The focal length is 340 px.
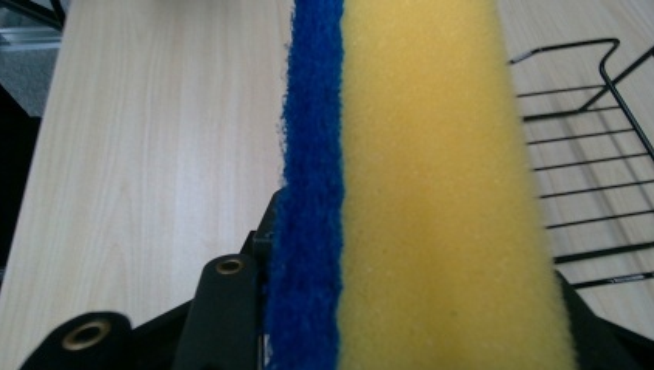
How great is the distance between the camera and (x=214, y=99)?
268 mm

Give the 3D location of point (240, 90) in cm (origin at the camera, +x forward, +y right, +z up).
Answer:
(27.2, -6.9, 7.6)

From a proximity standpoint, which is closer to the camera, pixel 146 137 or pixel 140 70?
pixel 146 137

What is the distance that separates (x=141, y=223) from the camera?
9.01 inches

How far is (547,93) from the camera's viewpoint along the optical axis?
0.873 ft

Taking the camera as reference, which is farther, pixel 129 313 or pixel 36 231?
pixel 36 231

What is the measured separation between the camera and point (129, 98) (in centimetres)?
27.0

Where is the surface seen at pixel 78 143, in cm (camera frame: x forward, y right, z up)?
(25.4, -18.9, 3.2)

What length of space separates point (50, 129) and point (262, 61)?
0.569 feet

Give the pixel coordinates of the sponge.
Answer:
(417,186)

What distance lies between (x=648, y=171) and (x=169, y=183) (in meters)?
0.343

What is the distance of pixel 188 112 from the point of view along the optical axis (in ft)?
0.867

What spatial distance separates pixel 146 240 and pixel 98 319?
7.09 inches

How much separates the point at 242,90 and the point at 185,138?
5.9 centimetres

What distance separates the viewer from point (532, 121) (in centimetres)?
25.6

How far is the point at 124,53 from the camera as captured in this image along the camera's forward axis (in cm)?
28.9

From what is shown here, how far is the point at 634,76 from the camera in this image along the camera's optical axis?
0.271m
